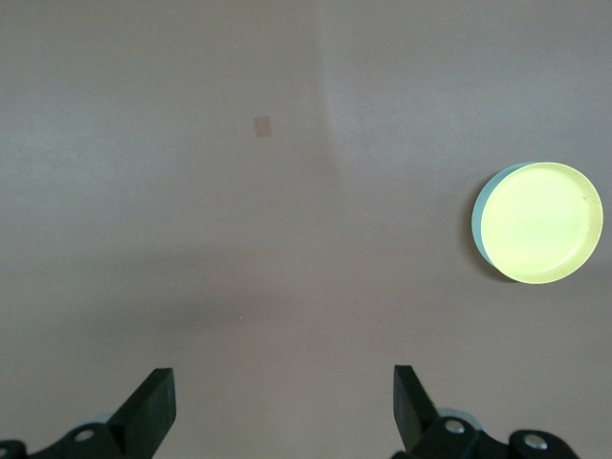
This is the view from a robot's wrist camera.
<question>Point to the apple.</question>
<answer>No apple visible.</answer>
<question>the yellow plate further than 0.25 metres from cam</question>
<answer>Yes.</answer>
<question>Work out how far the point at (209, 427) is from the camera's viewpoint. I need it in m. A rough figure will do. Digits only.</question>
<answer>0.63</answer>
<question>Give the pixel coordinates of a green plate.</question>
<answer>(478, 222)</answer>
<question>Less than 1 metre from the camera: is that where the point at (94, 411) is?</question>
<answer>Yes.</answer>
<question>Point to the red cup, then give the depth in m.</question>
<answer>No red cup visible.</answer>
